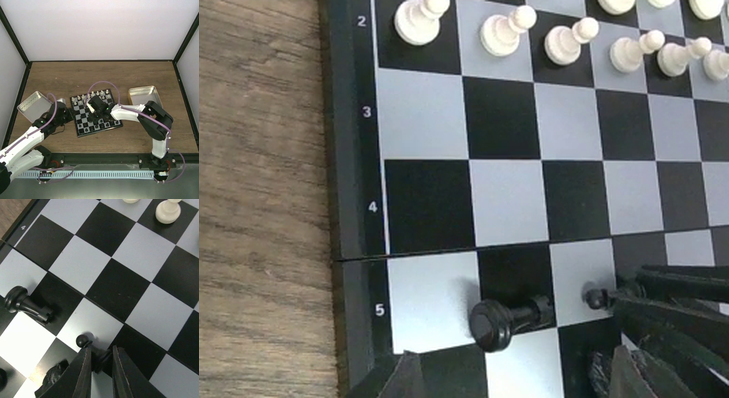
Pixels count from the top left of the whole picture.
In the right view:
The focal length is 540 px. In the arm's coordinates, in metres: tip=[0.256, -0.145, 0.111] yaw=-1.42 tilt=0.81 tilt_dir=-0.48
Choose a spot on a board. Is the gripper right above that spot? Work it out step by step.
Board: pixel (523, 198)
Where the gripper would land: (374, 344)
Gap right in the image ≈ 0.055 m
Gap up in the image ≈ 0.051 m
Image right, in the arm's axes = (cos(yaw), sin(yaw)) = (cos(-1.42), sin(-1.42)) = (0.150, -0.989)
Image up, in the arm's axes = (-sin(yaw), cos(yaw)) = (0.989, 0.150)
Move = gap right × image right + gap up × image up = 0.055 × (0.150, -0.989) + 0.051 × (0.989, 0.150) = (0.059, -0.047) m
Goal = tip + move = (0.256, -0.145) + (0.059, -0.047) = (0.315, -0.192) m
Distance to move = √(0.059² + (-0.047)²) = 0.075 m
Lined up (within 0.02 m)? 0.075 ≥ 0.02, so no
